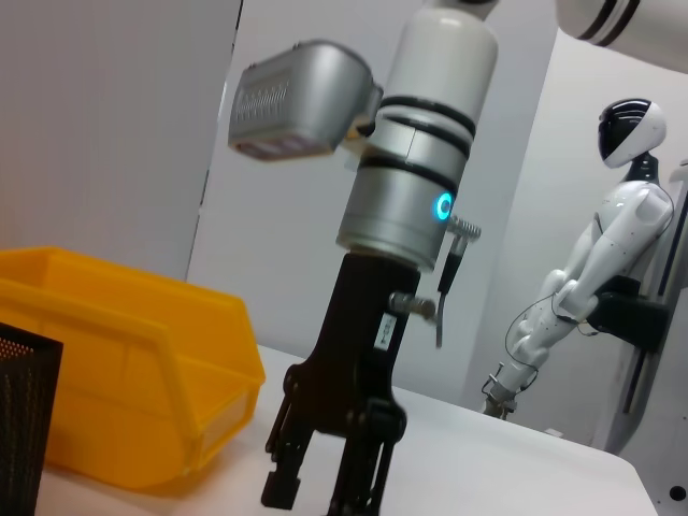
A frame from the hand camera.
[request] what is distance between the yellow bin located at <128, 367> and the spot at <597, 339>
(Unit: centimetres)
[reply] Roughly 235.9 cm in a straight line.
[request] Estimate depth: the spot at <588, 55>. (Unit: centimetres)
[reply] 238.8 cm from the camera.
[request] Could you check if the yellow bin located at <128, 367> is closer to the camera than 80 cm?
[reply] yes
